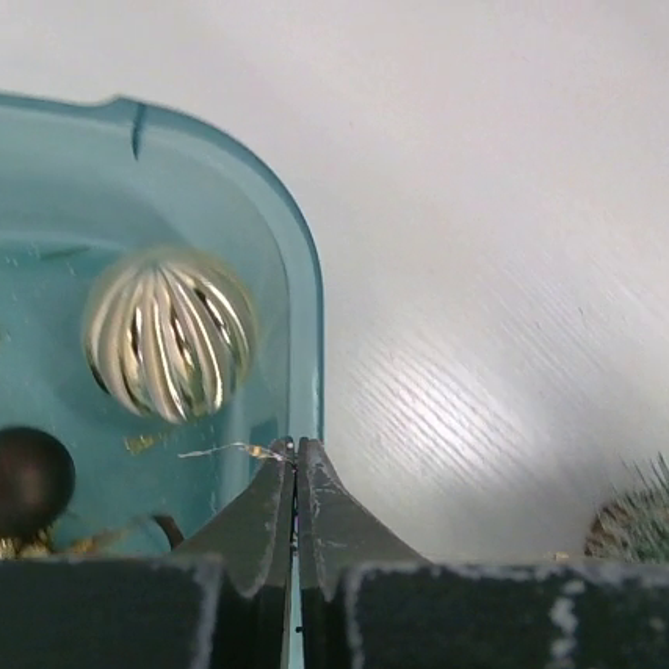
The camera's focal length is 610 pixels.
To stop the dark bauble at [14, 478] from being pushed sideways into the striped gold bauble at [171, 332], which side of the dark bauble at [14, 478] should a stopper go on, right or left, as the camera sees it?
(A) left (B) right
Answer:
(B)
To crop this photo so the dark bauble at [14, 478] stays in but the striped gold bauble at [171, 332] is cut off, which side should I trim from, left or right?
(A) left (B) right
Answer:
(B)
